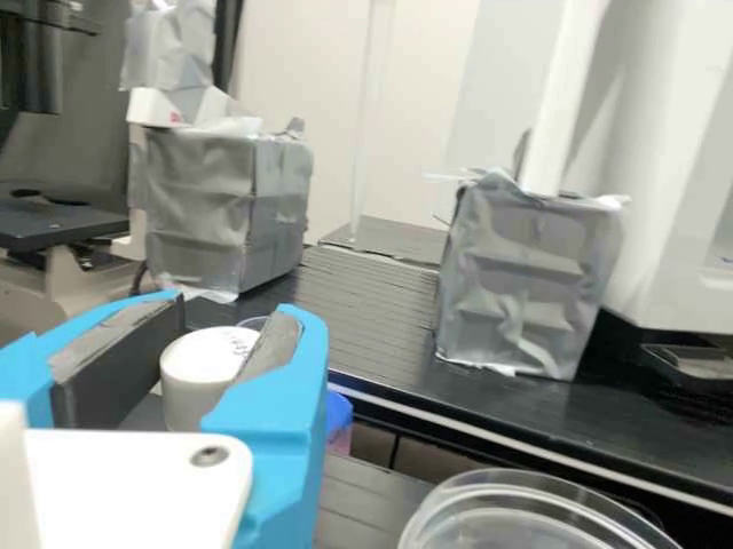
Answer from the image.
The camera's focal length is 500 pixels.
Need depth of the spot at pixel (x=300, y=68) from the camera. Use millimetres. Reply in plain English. 1125 mm, roughly.
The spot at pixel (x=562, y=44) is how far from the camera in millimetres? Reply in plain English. I'd estimate 275 mm.
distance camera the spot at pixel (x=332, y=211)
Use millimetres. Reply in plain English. Maybe 1174 mm.
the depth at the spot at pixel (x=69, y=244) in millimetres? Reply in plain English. I'd estimate 402 mm.
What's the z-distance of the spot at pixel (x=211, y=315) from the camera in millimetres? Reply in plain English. It's about 325 mm away.
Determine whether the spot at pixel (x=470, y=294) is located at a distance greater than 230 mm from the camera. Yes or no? Yes.
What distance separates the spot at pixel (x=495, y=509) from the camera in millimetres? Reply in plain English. 183 mm or so.
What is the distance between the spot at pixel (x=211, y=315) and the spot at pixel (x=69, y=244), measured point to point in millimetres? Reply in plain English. roughly 164 mm
